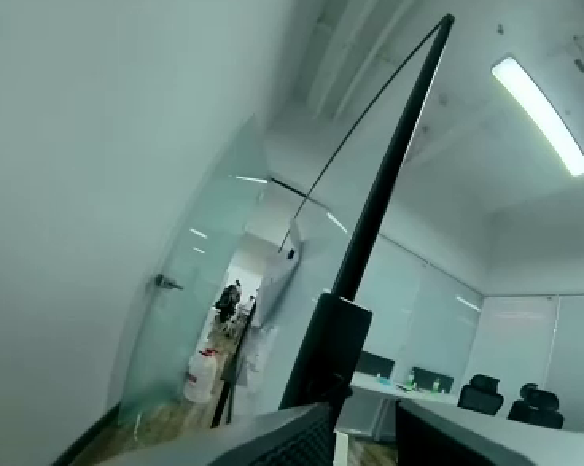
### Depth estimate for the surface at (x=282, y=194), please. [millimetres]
Around 2670 mm.

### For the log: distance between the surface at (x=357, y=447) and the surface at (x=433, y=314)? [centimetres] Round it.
Somewhere around 188 cm.

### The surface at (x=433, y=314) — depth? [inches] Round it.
Around 101 in.

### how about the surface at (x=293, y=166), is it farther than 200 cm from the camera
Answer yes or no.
yes

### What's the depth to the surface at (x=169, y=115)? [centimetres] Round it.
It's about 108 cm away.

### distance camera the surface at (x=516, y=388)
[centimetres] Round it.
Close to 158 cm.

